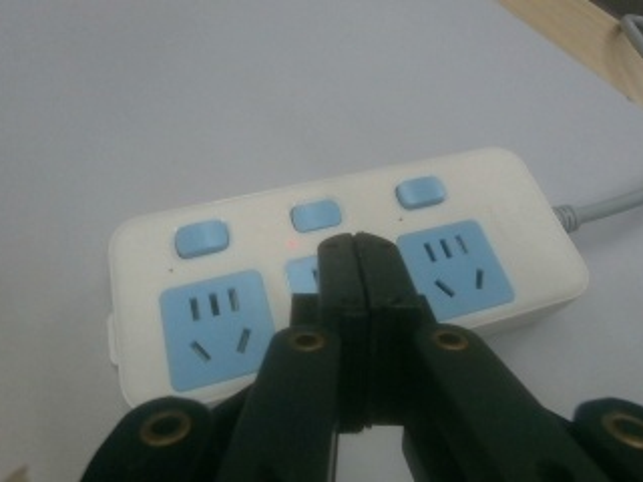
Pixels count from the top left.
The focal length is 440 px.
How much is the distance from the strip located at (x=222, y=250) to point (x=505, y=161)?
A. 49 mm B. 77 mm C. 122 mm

C

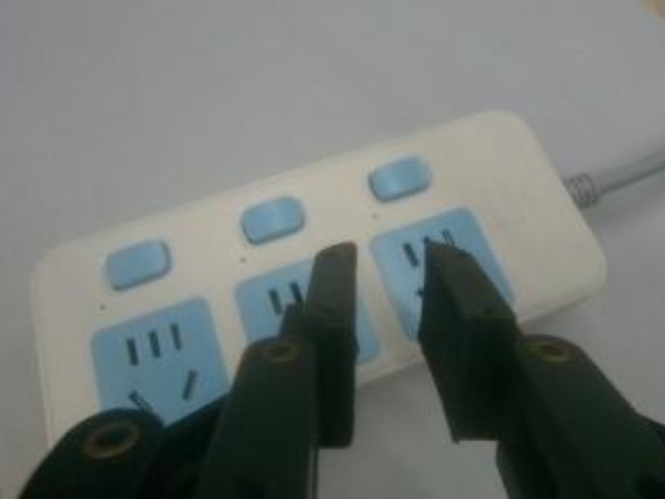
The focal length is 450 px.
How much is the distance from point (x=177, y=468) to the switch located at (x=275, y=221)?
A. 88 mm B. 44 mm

A

